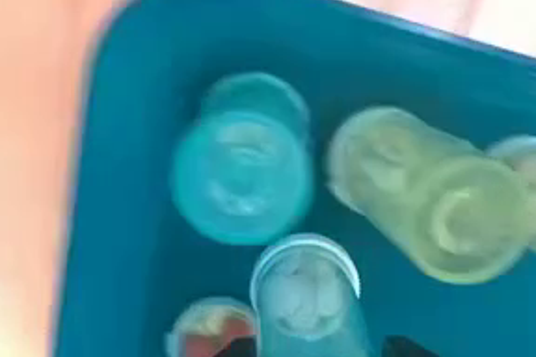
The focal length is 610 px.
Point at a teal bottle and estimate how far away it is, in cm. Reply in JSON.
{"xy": [239, 155], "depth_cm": 9.6}
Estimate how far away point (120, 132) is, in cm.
9.2
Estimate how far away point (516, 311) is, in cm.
18.0
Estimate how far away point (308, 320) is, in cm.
10.4
